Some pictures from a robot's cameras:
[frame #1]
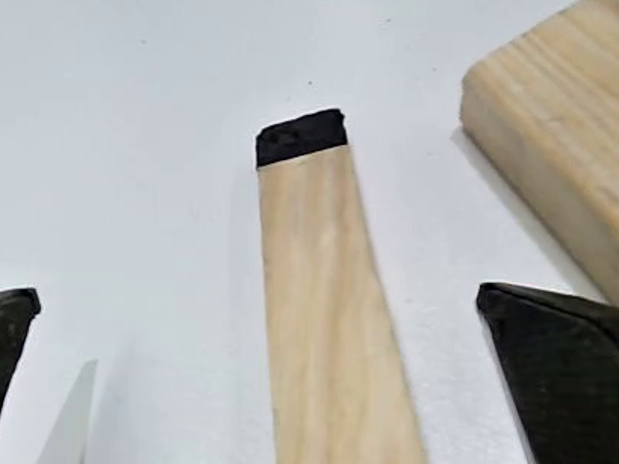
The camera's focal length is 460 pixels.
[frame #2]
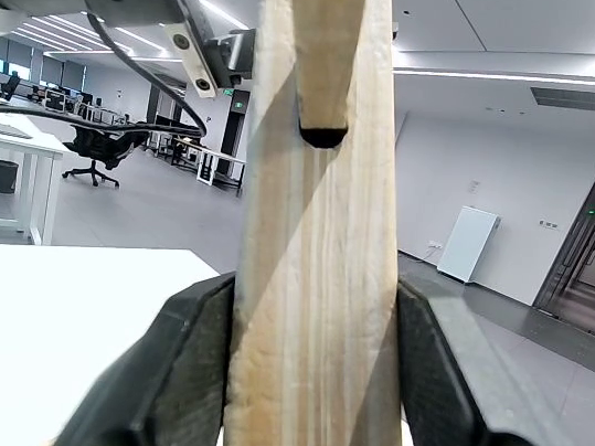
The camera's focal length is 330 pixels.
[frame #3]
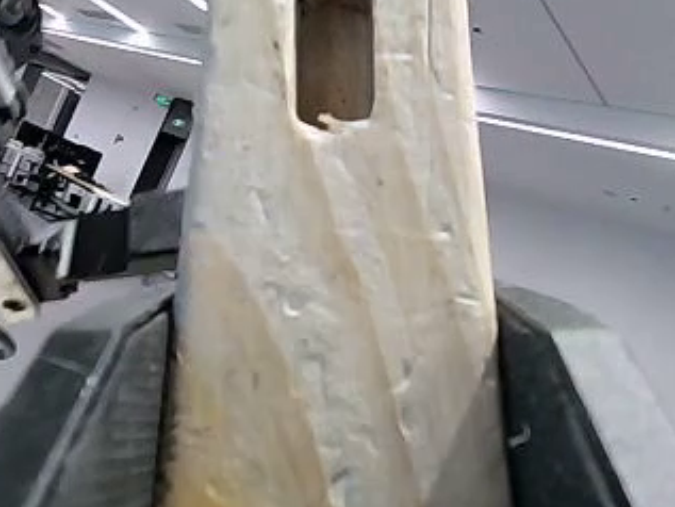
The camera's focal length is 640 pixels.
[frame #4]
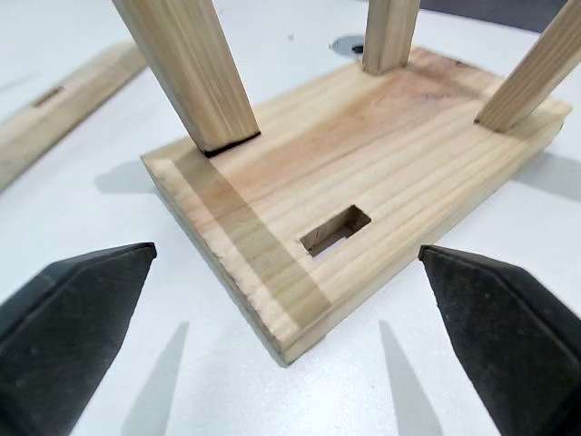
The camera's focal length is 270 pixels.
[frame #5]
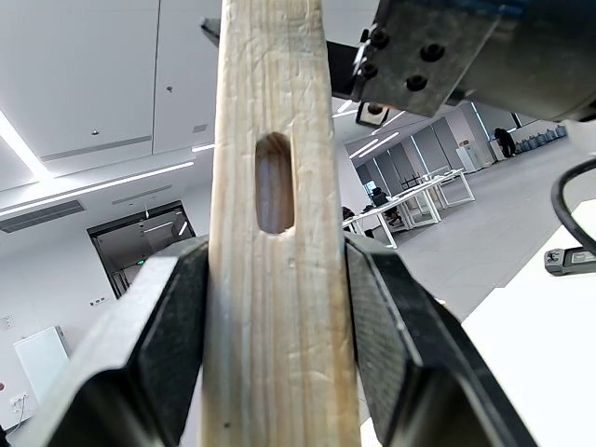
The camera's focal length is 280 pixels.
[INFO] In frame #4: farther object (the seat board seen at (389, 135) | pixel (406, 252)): The seat board seen at (389, 135)
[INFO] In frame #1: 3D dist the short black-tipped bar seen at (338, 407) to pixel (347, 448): 8 mm
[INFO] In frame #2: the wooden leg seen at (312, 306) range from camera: 81 mm
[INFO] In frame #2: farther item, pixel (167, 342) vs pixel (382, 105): Pixel (382, 105)
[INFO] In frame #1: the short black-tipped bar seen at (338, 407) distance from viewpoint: 91 mm
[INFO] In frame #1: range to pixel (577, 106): 115 mm
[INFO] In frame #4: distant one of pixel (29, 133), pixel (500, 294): Pixel (29, 133)
